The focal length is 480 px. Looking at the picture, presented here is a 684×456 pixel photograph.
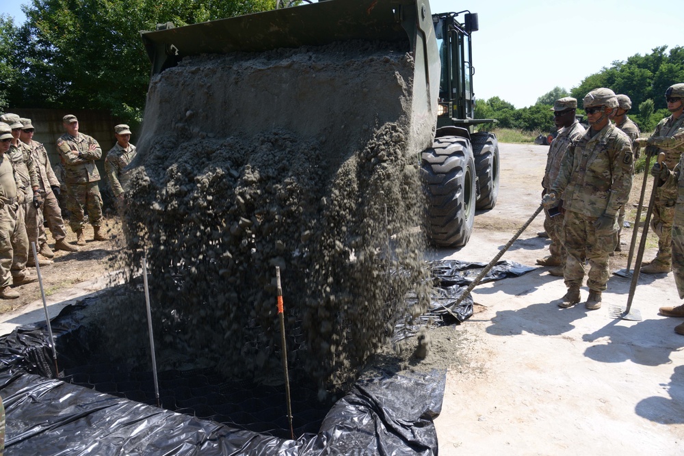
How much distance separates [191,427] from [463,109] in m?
5.79

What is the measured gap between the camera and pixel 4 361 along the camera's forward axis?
333cm

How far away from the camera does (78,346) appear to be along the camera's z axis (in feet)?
12.5

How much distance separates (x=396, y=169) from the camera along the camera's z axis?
303 centimetres

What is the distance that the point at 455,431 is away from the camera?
2588 mm

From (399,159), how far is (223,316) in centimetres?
151

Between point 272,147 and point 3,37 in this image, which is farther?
point 3,37

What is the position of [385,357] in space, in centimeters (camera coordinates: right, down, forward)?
(29, 87, 324)

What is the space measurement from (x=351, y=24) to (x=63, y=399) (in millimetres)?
3013

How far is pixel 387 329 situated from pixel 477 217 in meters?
4.55

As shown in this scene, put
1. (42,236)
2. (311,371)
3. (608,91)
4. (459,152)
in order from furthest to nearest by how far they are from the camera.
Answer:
(42,236) → (459,152) → (608,91) → (311,371)

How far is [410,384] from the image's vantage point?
291 cm

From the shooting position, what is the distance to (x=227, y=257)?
119 inches

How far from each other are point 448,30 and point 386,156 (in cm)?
410

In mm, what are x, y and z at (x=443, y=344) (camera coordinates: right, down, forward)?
(737, 844, 3502)

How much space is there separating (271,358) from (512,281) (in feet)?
8.75

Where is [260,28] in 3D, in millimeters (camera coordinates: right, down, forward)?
(-619, -1525, 3686)

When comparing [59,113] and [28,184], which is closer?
[28,184]

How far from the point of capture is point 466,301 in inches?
162

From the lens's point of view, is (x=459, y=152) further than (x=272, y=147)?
Yes

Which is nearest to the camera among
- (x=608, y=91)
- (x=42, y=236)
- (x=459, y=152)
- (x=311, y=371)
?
(x=311, y=371)

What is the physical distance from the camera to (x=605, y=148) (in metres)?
3.78

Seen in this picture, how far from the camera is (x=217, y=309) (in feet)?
10.2
